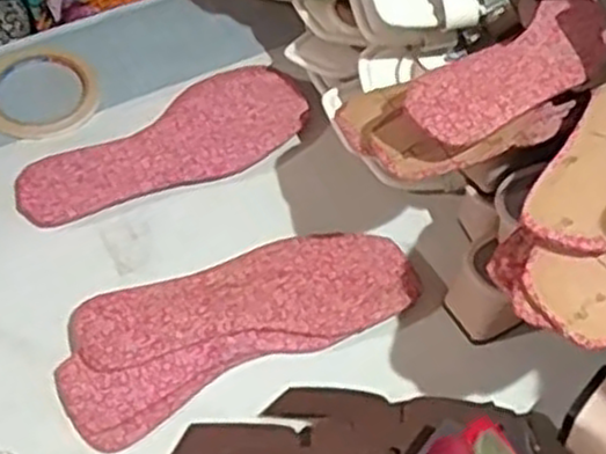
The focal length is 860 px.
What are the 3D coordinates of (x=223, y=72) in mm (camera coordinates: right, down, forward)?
(-71, -141, 765)

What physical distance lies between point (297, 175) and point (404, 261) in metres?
0.125

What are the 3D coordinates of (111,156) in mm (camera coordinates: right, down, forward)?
(-152, -59, 692)

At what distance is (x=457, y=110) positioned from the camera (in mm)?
522

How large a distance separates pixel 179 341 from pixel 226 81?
252mm

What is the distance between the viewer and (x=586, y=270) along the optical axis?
1.556 feet

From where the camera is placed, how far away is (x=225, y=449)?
1.887ft

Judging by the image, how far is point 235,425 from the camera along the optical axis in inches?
23.30

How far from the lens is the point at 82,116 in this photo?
73.9cm

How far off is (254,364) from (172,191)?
0.162 m

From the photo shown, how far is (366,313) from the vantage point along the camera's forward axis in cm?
63.1

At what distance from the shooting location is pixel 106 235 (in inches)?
26.44

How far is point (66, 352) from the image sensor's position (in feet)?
2.002

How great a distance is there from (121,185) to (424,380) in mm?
276

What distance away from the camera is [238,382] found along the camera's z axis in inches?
23.97

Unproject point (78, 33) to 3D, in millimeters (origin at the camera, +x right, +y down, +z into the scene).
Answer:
(-210, -184, 797)

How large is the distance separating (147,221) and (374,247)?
179 millimetres
